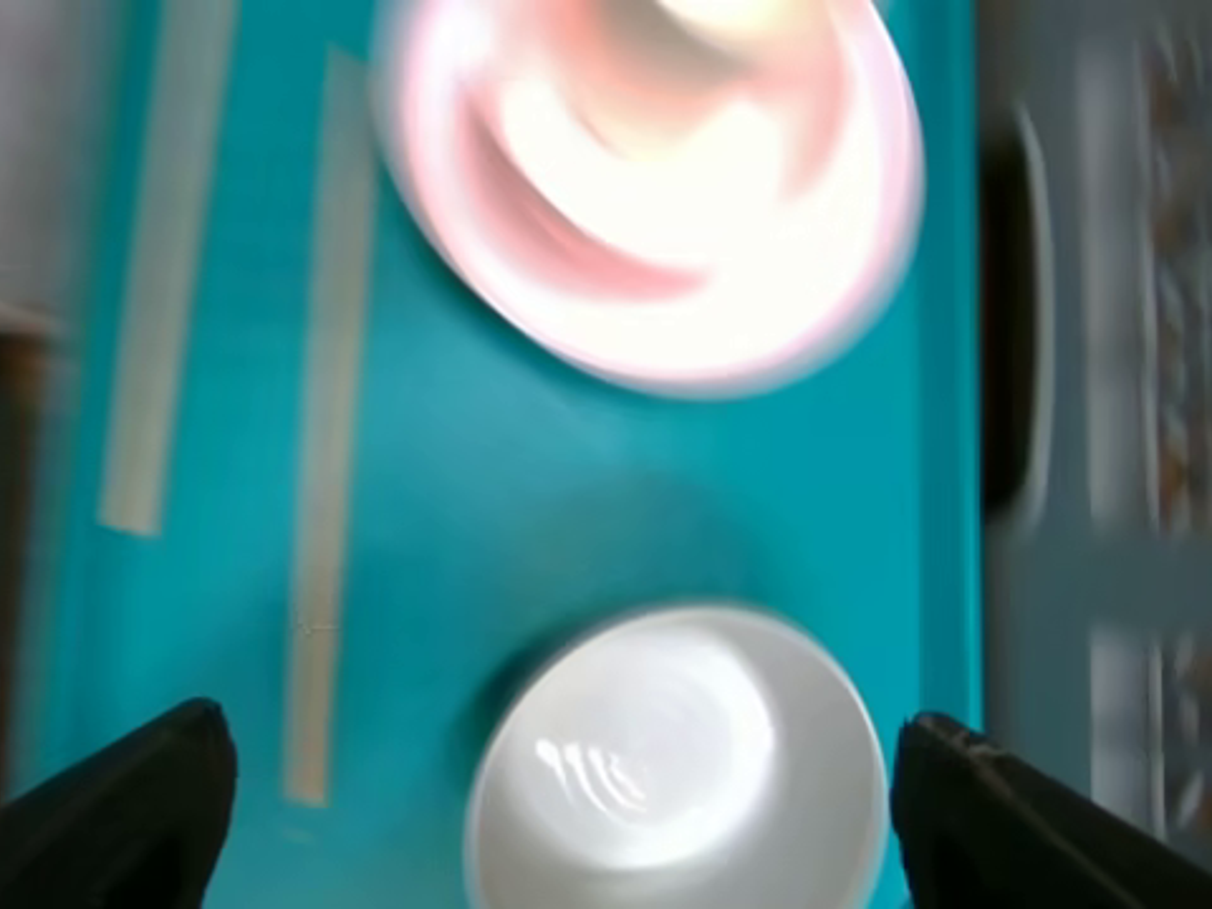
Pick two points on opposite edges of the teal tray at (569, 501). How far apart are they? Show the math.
True size ≈ 32.0 cm
Edges: (49, 454), (975, 454)
Size in pixels = 975 - 49 = 926 px
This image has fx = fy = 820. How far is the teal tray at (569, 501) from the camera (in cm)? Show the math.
Depth = focal length * true size / size in pixels = 820 * 32.0 / 926 = 28.3 cm
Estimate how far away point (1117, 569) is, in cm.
26.2
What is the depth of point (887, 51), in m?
0.293
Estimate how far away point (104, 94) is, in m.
0.266
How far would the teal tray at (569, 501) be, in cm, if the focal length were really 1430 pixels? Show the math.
Depth = focal length * true size / size in pixels = 1430 * 32.0 / 926 = 49.4 cm
